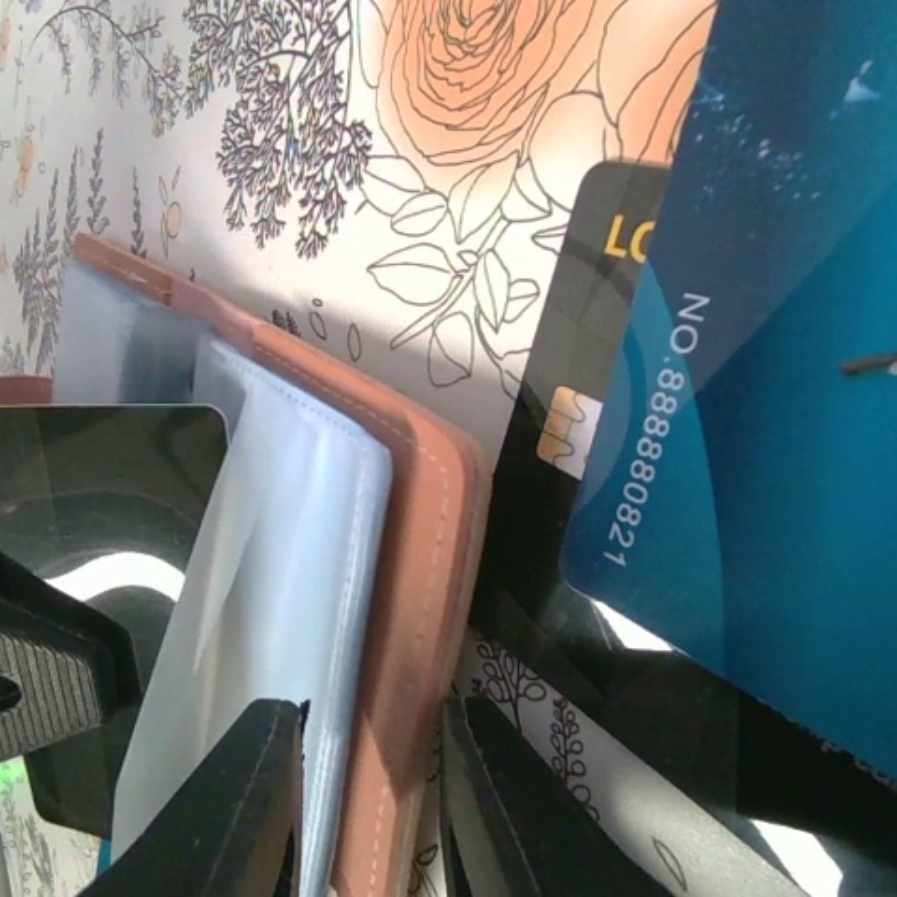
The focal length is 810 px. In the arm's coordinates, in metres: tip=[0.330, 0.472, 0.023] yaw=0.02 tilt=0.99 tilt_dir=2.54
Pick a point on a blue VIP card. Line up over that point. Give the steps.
Blue VIP card: pixel (866, 509)
Spot straight below the gripper: (393, 738)
Offset right in the image ≈ 0.051 m
Offset up in the image ≈ 0.027 m
Image right, in the arm's axes = (cos(yaw), sin(yaw)) = (cos(0.02), sin(0.02)) = (1.000, 0.020)
Image up, in the arm's axes = (-sin(yaw), cos(yaw)) = (-0.020, 1.000)
Move = offset right · image right + offset up · image up = 0.051 · (1.000, 0.020) + 0.027 · (-0.020, 1.000) = (0.050, 0.028) m
Target = tip + move = (0.330, 0.472) + (0.050, 0.028) = (0.380, 0.500) m
Distance to move = √(0.050² + 0.028²) = 0.057 m
Lined up before moving (within 0.02 m)? 0.057 ≥ 0.02, so no
